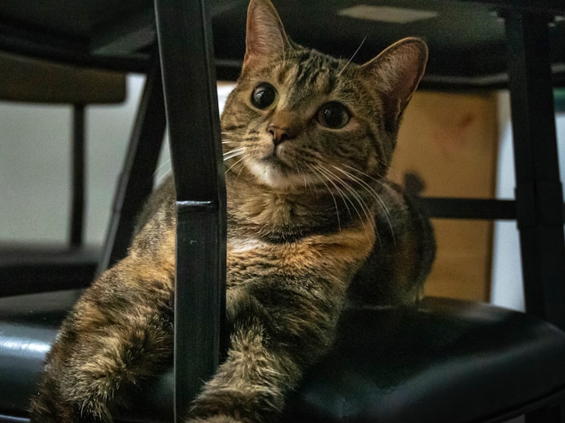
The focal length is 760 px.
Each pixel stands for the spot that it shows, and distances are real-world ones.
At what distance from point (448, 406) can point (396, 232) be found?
0.59 ft

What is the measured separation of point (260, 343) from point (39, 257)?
0.68m

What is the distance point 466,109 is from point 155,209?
0.35 metres

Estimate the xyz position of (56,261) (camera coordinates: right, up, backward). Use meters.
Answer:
(-0.32, -0.07, -1.06)

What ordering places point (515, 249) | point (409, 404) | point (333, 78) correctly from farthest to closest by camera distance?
point (515, 249), point (333, 78), point (409, 404)

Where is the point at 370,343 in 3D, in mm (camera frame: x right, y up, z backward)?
(64, -95, -545)

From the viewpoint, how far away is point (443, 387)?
1.72 ft

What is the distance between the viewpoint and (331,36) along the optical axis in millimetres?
581

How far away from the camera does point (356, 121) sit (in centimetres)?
59

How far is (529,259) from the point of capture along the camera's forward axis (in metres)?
0.84

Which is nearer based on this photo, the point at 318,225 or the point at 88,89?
the point at 318,225

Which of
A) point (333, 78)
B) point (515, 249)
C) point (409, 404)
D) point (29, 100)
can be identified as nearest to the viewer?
point (409, 404)

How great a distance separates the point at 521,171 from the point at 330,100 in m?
0.33

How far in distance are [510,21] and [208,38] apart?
32 centimetres

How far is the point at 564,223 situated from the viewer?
2.86 ft

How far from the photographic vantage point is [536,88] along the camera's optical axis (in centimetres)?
76

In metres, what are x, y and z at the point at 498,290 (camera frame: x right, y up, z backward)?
(0.24, -0.09, -0.85)

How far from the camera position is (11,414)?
568 millimetres

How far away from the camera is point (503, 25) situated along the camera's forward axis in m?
0.68

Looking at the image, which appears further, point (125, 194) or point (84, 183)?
point (84, 183)

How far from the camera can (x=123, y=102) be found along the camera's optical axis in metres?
1.63

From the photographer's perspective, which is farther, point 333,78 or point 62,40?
point 62,40

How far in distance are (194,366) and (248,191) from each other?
0.17m
